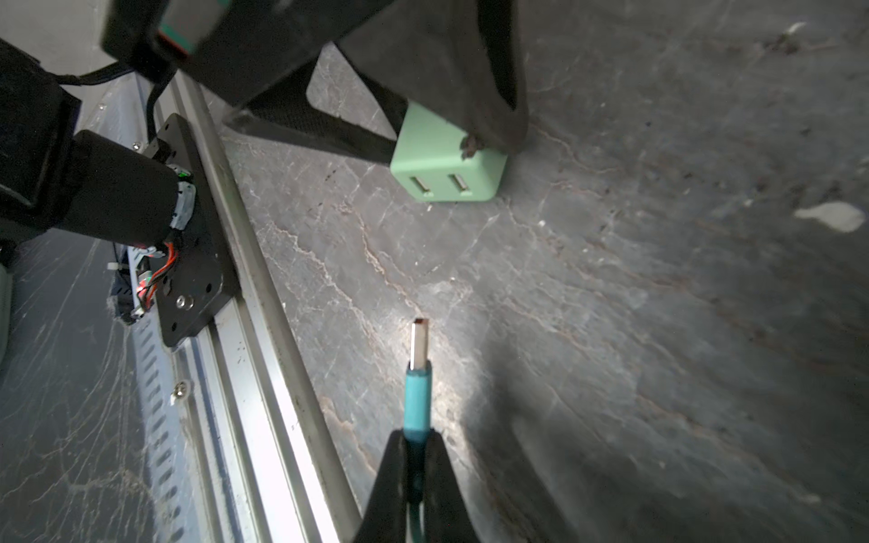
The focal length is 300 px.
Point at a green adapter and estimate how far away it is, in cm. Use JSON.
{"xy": [430, 168], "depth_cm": 11.1}
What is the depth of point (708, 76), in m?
0.11
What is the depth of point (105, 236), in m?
0.21
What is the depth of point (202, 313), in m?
0.20
